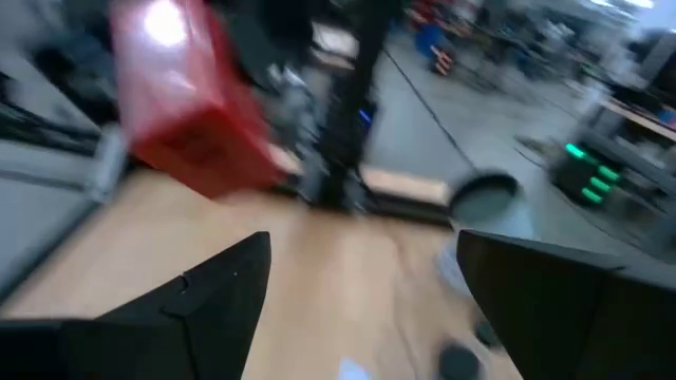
What's the left-right and up-down distance between where the gripper is pointing and the red block at x=186, y=100? Report lengths in centimetres. Answer in a sentence.
Correction is 4.8 centimeters left and 4.6 centimeters up.
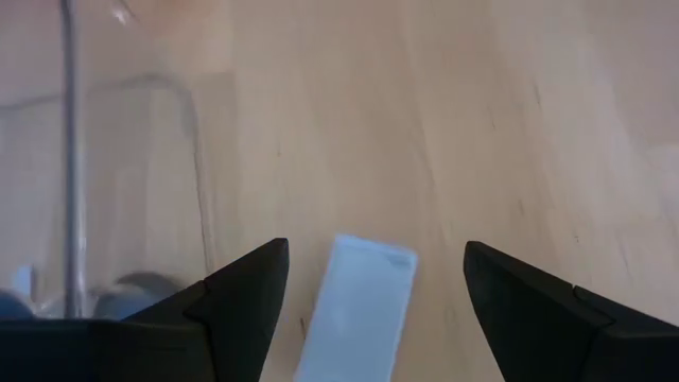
What's the left-right and up-down distance between where the gripper is pointing and the small white block at x=361, y=302? Report lengths in centimetres. Answer in a sentence.
Correction is 0.3 centimeters left and 2.9 centimeters down.
